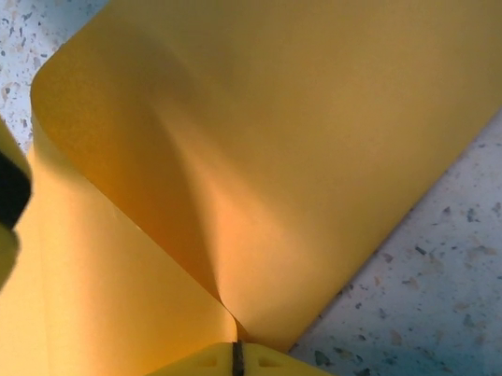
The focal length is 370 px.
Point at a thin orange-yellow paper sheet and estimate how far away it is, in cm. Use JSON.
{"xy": [234, 148], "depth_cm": 8.9}
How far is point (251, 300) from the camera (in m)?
0.091
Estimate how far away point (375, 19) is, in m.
0.080
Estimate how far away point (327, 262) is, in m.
0.086
